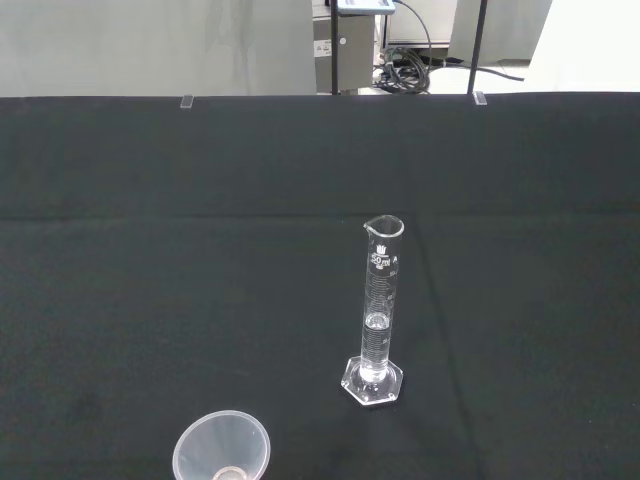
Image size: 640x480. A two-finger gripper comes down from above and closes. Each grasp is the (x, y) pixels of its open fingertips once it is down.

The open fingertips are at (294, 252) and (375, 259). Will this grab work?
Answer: No

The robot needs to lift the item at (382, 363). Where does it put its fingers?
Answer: [[349, 259], [414, 251]]

